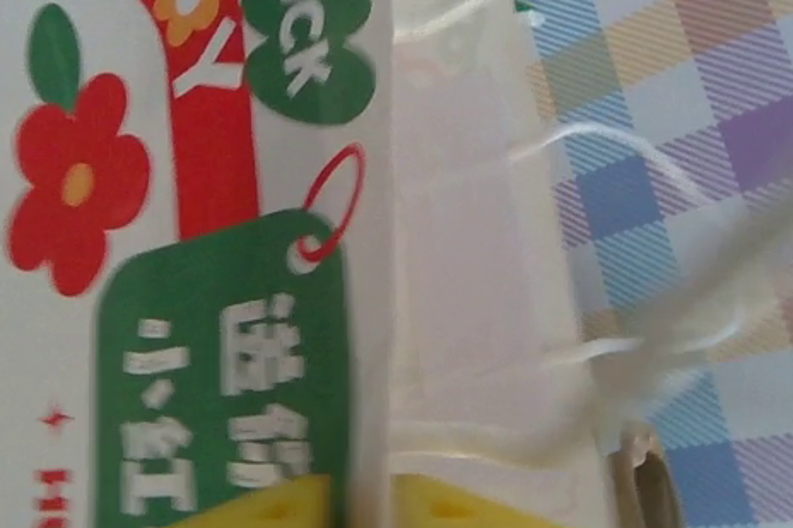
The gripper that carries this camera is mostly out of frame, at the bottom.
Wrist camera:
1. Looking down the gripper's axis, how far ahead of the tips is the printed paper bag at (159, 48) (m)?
roughly 0.065 m
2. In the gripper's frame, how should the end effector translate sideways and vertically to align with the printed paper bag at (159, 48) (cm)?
left 3.8 cm, up 5.2 cm
